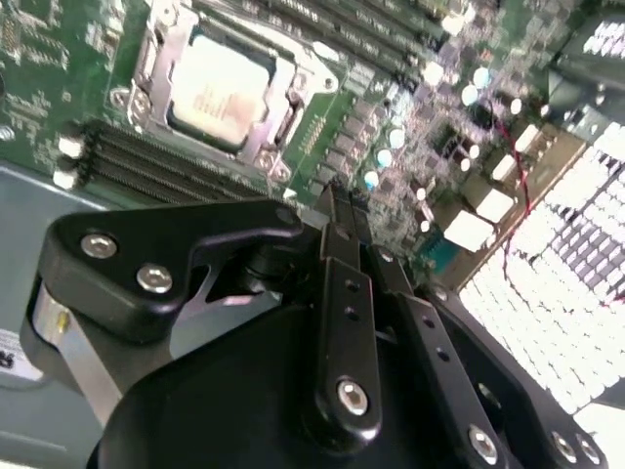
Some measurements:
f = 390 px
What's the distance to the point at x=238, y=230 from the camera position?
9.6 centimetres
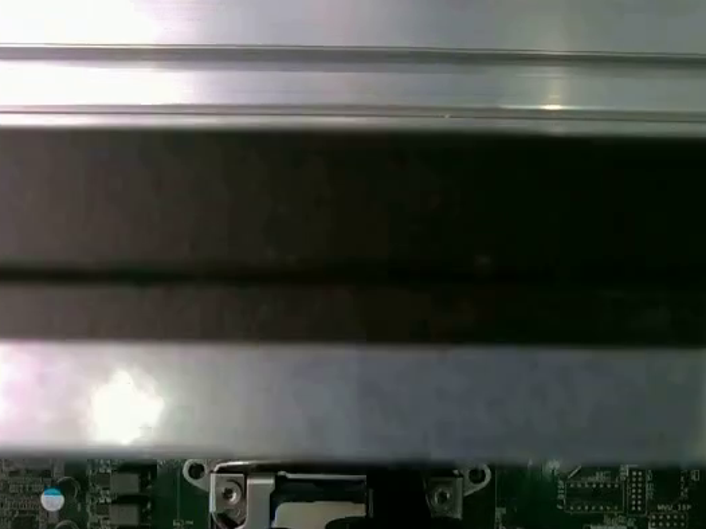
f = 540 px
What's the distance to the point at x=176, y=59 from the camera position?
20.7 centimetres
